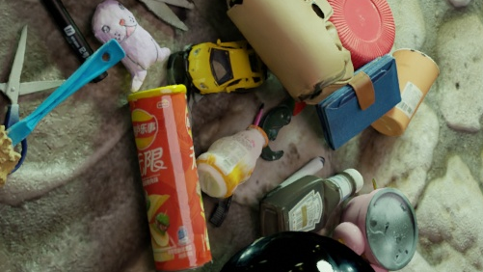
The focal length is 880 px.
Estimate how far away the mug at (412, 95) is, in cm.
135.8
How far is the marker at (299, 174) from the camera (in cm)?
121.7
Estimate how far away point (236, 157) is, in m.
1.09
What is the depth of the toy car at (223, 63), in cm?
114.6
